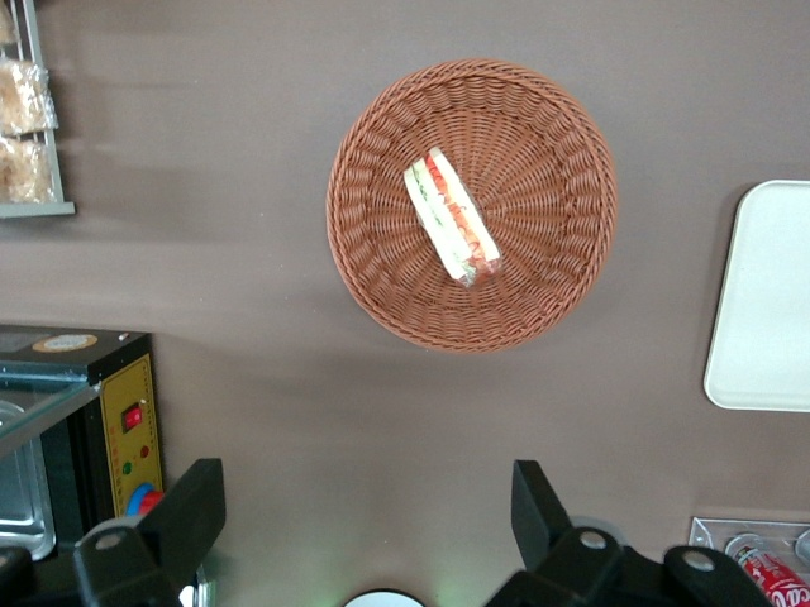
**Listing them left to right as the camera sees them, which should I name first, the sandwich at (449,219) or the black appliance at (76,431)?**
The black appliance.

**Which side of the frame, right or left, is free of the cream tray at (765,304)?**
Left.

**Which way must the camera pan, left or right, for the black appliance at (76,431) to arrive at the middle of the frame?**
Left.

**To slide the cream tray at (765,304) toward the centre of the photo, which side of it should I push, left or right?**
Right.

